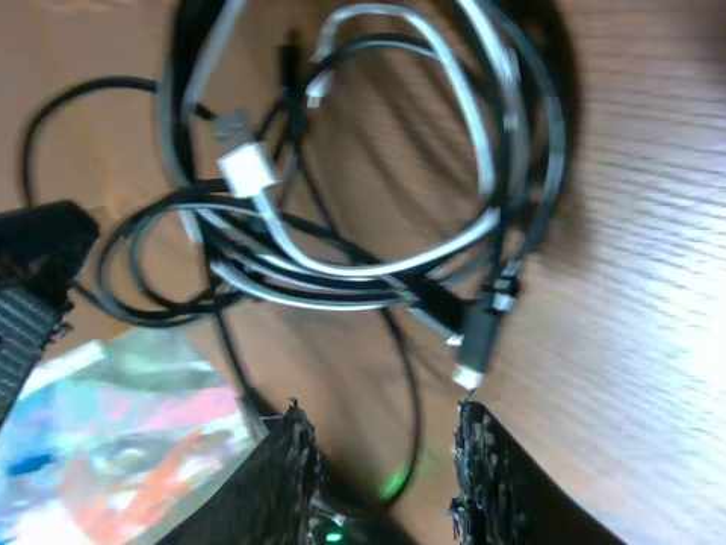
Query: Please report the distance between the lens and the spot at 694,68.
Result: 10.8 centimetres
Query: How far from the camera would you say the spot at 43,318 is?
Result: 14.6 centimetres
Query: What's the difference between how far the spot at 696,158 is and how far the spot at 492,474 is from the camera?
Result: 4.5 centimetres
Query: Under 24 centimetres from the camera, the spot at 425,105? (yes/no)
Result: yes
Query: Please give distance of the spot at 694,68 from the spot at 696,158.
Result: 2.1 centimetres
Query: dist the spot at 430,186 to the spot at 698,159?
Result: 9.4 centimetres
